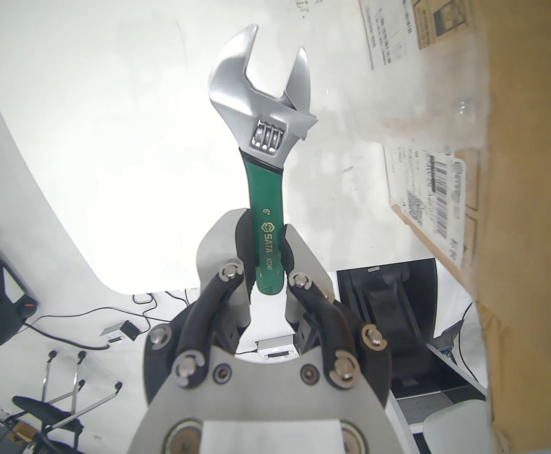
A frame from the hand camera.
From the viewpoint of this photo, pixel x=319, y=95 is 8.3 inches away.
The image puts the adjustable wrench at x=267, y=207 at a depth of 4.6 inches.
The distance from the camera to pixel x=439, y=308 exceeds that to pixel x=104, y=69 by 17.9 inches.
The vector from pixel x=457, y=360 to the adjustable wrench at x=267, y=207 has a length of 45.2 inches.
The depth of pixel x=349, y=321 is 3.1 inches.
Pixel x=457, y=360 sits 30.2 inches from the camera.
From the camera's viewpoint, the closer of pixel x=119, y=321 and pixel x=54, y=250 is pixel x=54, y=250.
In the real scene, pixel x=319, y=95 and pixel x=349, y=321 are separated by 8.7 inches, point to point.
